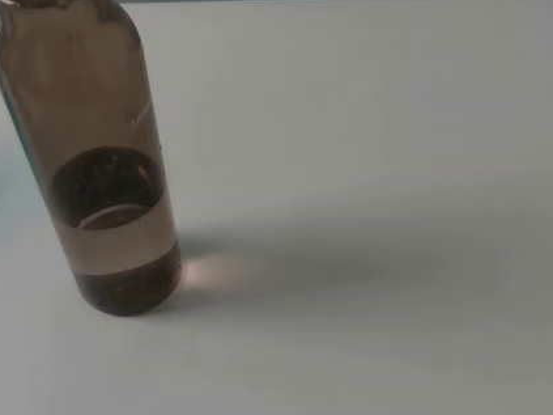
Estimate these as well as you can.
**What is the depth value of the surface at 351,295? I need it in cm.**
45.1 centimeters

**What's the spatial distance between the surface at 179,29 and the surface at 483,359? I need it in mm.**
353 millimeters

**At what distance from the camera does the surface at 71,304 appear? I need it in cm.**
45.0 centimeters

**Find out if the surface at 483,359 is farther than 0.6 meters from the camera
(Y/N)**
N

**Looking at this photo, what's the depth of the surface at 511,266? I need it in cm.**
46.4 centimeters

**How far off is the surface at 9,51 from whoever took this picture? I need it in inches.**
12.1 inches

